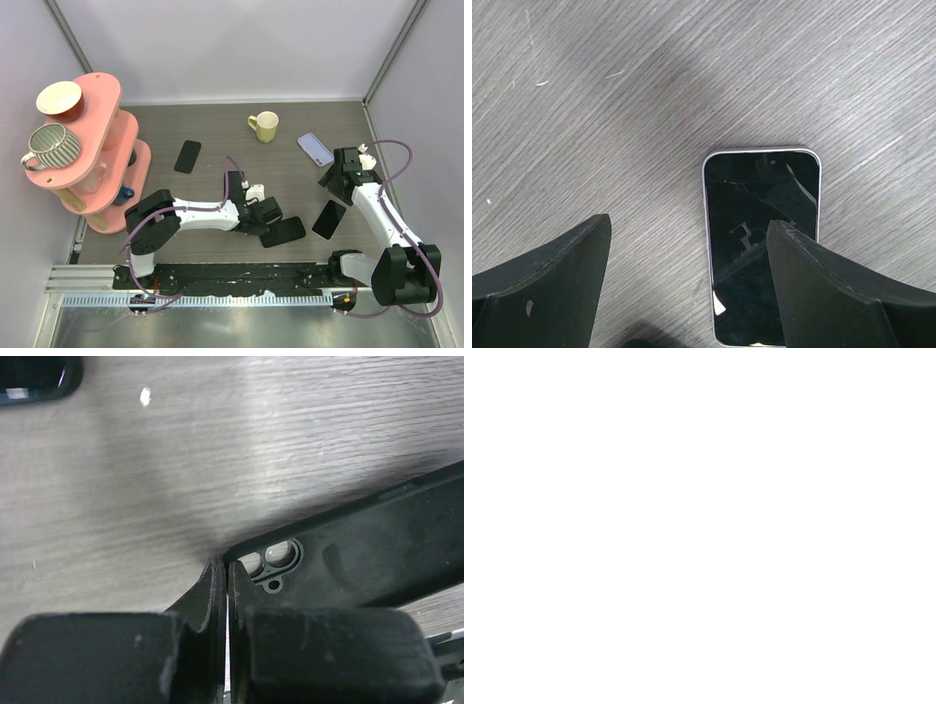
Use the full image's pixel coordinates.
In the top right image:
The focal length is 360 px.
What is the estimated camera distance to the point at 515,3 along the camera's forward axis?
0.208m

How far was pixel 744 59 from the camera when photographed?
0.681 ft

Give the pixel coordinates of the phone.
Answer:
(763,240)

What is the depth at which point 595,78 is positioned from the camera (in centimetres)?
21.6

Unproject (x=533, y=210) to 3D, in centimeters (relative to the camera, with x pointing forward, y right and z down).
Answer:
(24.4, -12.0, 2.6)

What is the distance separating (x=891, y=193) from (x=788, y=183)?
6.5cm

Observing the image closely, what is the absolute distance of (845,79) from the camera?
0.677ft

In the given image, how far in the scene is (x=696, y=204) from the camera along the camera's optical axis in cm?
23.4

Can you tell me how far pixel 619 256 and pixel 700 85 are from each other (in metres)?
0.130

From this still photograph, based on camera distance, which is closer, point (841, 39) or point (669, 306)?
point (841, 39)

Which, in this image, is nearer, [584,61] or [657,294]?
[584,61]

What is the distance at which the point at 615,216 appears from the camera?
24.0 cm

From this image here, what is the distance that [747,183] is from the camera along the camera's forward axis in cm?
22.0

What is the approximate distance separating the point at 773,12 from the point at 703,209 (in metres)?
0.124

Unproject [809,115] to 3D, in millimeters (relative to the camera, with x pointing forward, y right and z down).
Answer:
(213, 62, -35)

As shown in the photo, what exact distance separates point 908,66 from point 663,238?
181 mm

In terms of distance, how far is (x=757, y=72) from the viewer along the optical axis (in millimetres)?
209

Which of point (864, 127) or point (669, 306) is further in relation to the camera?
point (669, 306)
